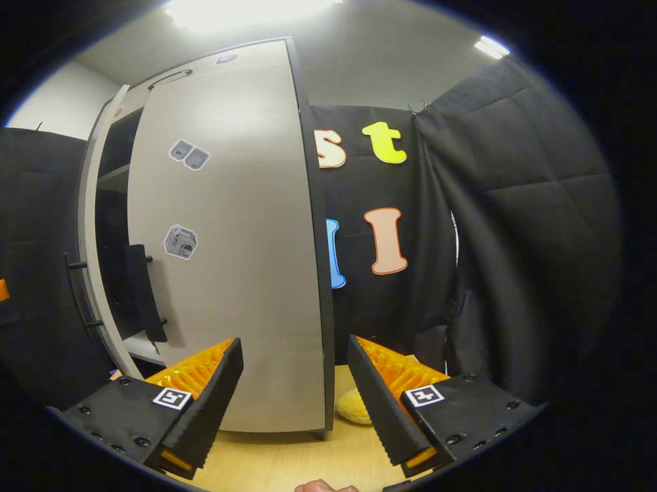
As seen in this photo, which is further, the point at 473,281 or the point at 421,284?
the point at 421,284

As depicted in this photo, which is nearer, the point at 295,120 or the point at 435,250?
the point at 295,120

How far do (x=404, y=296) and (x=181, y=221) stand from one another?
3.168 ft

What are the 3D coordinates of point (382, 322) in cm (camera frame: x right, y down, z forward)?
(26.1, 40.0, 94.9)

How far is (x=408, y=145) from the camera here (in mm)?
963

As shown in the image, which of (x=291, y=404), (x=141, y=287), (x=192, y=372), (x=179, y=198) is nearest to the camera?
(x=192, y=372)

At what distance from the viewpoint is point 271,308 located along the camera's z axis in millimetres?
255

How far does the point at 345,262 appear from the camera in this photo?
35.73 inches

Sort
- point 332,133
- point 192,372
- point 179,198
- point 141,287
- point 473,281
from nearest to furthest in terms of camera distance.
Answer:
point 192,372
point 141,287
point 179,198
point 473,281
point 332,133

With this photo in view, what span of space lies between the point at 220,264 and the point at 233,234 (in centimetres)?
4.4

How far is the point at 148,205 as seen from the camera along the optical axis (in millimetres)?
205

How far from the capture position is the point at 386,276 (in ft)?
3.089

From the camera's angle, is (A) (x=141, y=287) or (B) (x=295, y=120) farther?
(B) (x=295, y=120)

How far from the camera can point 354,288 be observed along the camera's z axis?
0.917 metres

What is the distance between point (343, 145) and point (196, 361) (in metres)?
1.028

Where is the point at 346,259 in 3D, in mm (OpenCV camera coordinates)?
(76, 62, 909)

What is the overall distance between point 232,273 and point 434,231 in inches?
36.33

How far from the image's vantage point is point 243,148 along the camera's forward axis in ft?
0.771

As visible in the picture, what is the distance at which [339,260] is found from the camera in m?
0.903

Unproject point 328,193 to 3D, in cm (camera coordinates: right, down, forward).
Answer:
(0.3, -25.1, 89.6)

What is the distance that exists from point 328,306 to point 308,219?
0.126m

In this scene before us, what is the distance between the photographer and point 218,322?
0.241m

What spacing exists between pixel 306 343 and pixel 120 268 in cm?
51.4
